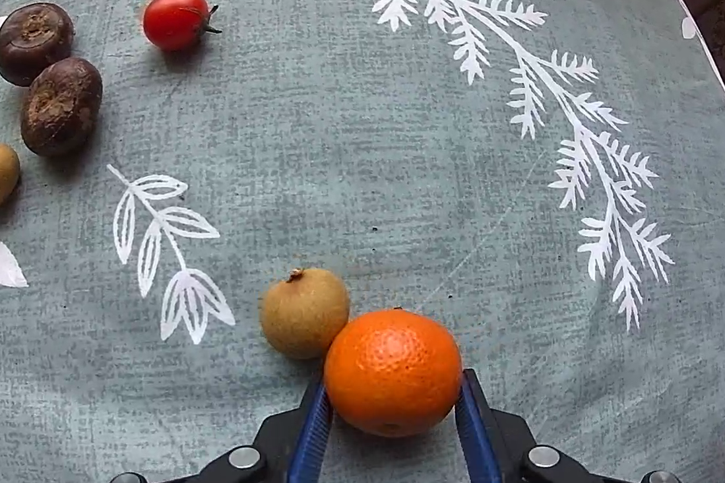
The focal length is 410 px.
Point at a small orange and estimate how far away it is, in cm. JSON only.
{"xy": [393, 367], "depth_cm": 9.8}
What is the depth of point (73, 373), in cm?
11.2
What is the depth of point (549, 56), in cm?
17.2
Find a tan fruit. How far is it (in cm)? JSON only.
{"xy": [305, 310], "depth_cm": 11.7}
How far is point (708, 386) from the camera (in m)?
0.172
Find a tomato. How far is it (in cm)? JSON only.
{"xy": [177, 18], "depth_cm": 11.6}
